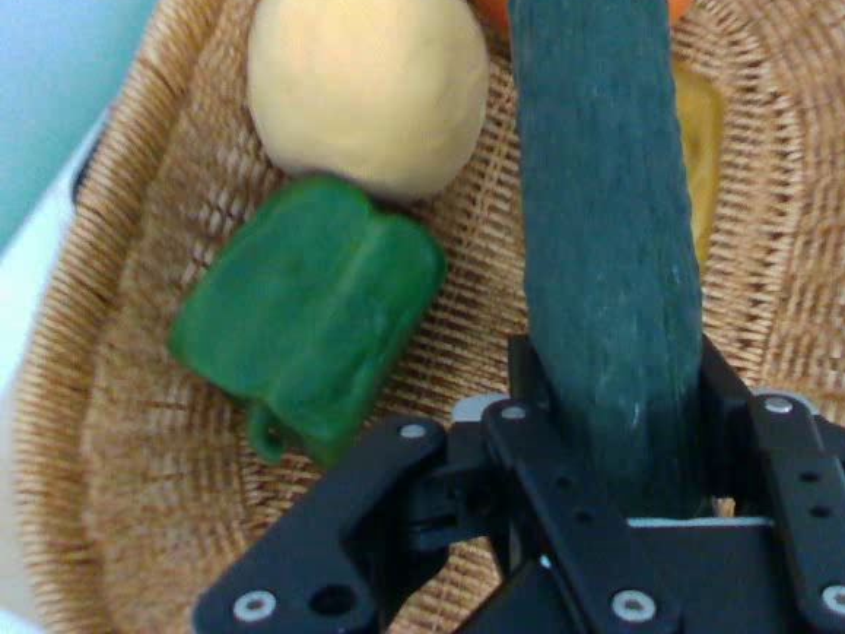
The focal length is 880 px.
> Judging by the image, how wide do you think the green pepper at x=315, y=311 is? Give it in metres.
About 0.062 m, judging by the image.
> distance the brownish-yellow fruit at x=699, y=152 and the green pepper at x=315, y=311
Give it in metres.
Around 0.128 m.
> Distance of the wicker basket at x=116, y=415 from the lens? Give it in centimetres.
Looks like 28.1 cm.
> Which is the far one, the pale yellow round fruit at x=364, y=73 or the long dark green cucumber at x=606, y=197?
The pale yellow round fruit, it's more distant.
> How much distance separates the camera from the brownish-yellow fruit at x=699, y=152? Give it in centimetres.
Maybe 27.5 cm.
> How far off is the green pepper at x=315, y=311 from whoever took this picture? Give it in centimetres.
Looks like 26.1 cm.
